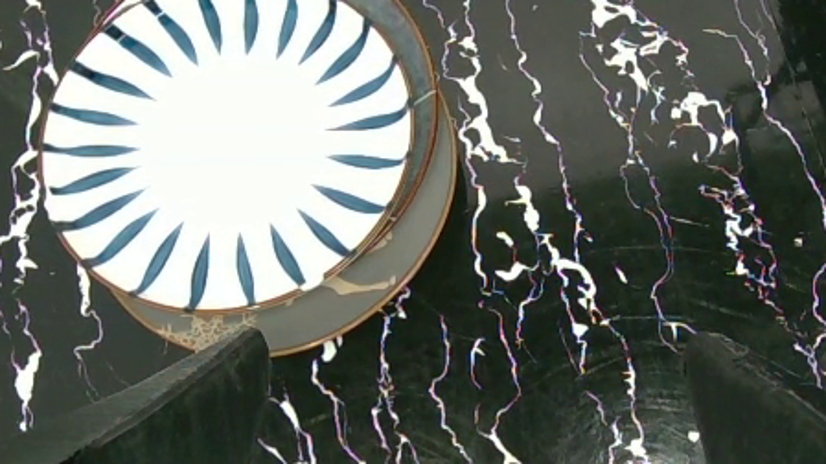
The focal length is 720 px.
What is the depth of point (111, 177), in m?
0.378
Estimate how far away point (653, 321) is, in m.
0.398
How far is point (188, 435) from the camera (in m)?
0.109
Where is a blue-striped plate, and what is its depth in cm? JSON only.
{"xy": [229, 124], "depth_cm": 39.0}
